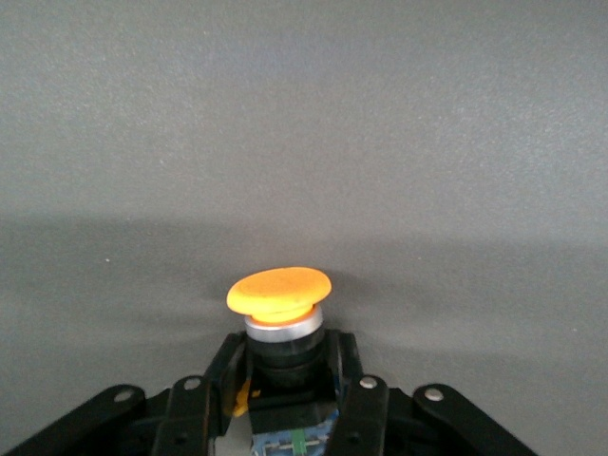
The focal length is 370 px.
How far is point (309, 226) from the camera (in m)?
0.16
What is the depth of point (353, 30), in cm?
14.6
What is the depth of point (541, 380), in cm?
16.7
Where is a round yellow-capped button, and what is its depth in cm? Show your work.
Location: (277, 296)
Edge pixels: (231, 309), (329, 282)
Apparent span = √((329 − 231)² + (309 − 282)²) = 102 px
Real span ≈ 3.9 cm
Distance = focal length × real span / apparent span = 370 × 3.9 / 102 = 14.1 cm
